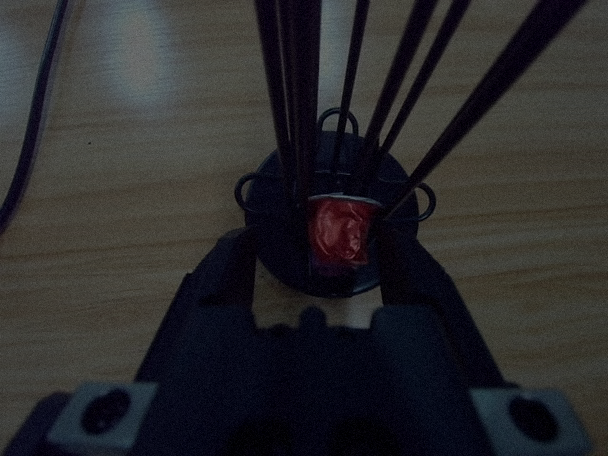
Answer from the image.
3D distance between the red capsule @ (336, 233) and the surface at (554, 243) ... 7 inches
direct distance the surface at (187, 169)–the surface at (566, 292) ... 10 inches
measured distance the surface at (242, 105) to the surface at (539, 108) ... 9 inches
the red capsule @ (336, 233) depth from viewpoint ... 4 inches
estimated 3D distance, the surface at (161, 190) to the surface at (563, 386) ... 11 inches
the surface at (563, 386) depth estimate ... 7 inches
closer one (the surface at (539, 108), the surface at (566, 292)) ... the surface at (566, 292)
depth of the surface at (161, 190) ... 7 inches
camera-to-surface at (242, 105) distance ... 8 inches
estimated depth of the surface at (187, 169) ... 8 inches
